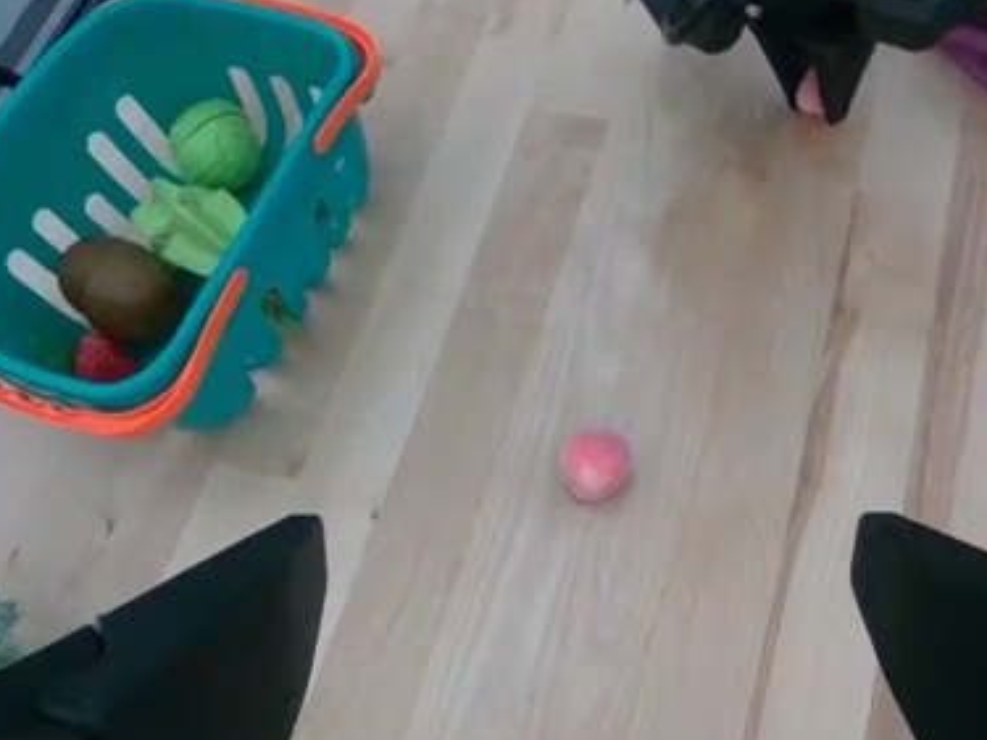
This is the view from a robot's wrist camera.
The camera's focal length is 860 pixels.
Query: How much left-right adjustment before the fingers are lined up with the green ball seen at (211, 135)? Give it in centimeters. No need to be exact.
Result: Left: 18 centimetres
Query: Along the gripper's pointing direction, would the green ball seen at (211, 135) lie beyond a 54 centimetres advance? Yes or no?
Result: No
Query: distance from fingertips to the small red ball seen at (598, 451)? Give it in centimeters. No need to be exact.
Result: Approx. 28 centimetres
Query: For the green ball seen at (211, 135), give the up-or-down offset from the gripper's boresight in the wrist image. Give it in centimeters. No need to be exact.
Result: Up: 4 centimetres
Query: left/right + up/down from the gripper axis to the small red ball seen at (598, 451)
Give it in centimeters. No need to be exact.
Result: Right: 2 centimetres, down: 9 centimetres
